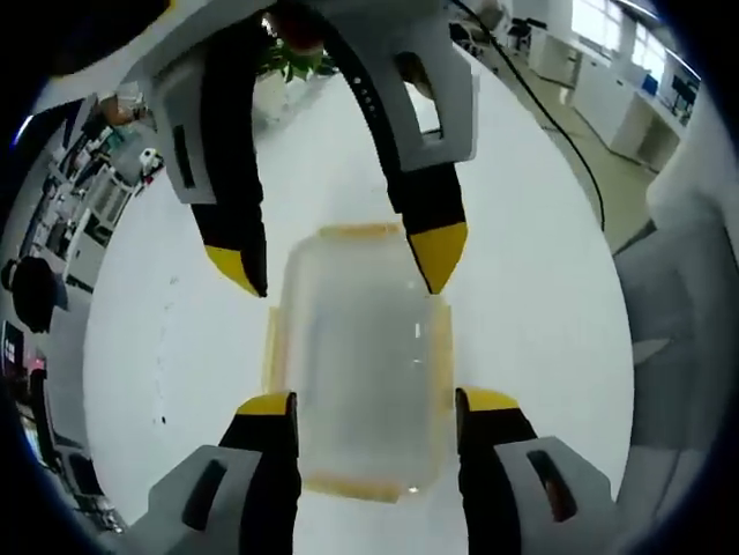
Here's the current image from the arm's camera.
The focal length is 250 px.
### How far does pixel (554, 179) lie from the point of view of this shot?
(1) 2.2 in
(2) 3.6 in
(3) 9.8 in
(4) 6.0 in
3

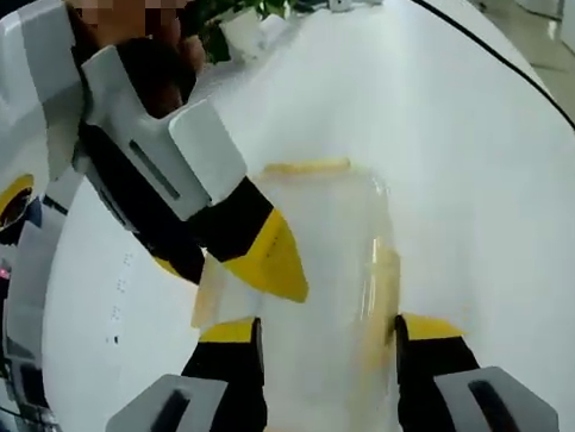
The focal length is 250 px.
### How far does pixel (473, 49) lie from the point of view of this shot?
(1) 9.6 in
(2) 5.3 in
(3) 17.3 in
1

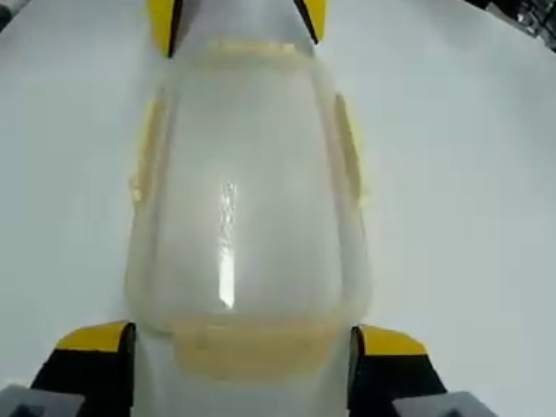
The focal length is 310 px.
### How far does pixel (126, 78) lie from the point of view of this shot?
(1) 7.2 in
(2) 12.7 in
1

